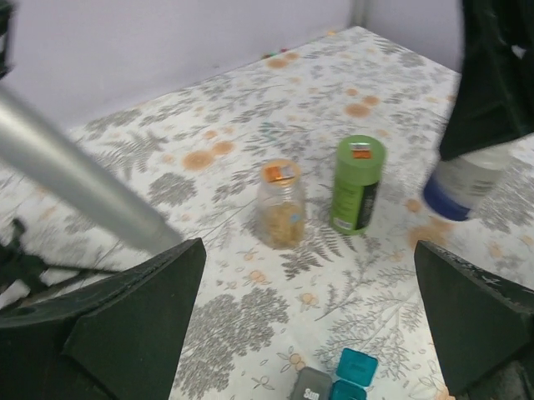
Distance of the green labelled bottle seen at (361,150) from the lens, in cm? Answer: about 35.0 cm
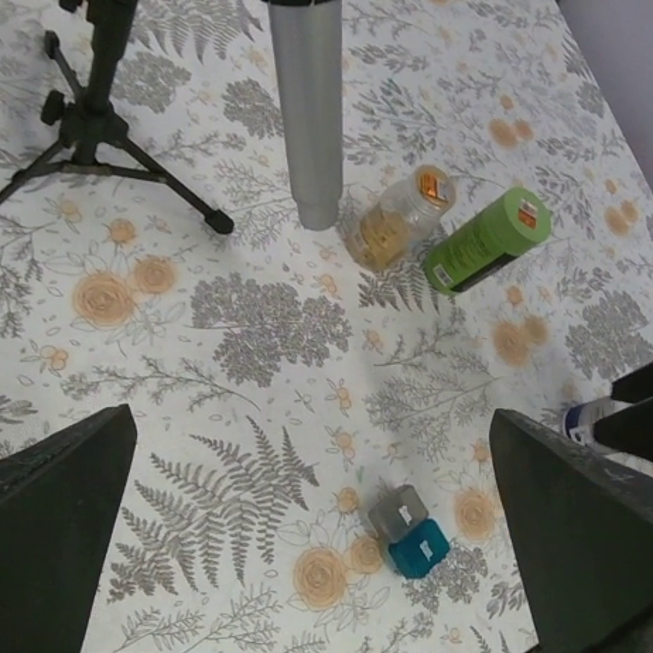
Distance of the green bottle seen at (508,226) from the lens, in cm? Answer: about 47.0 cm
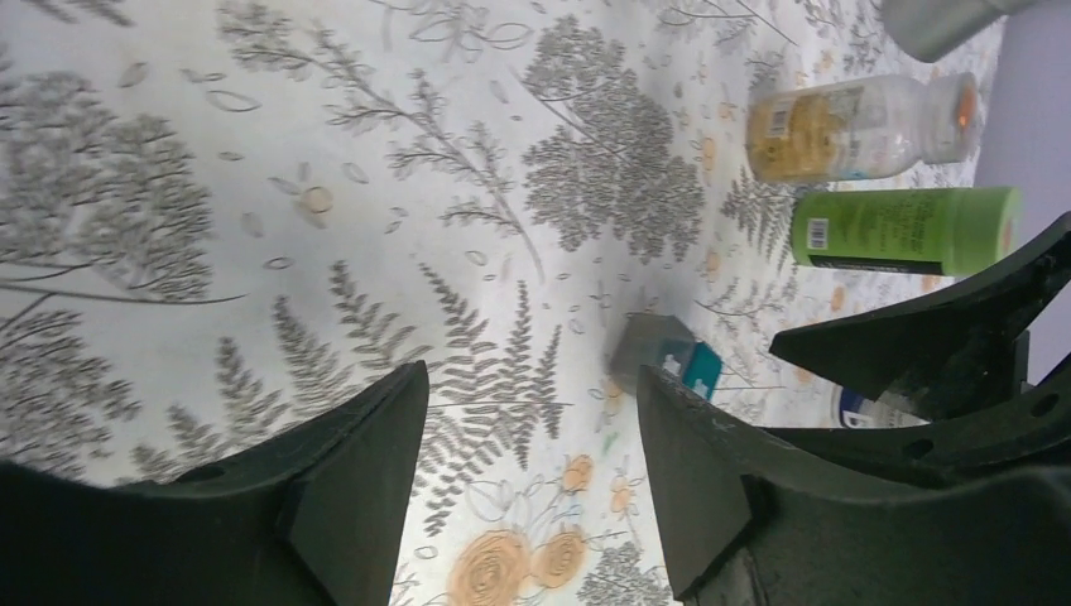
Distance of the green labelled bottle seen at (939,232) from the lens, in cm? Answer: about 29.0 cm
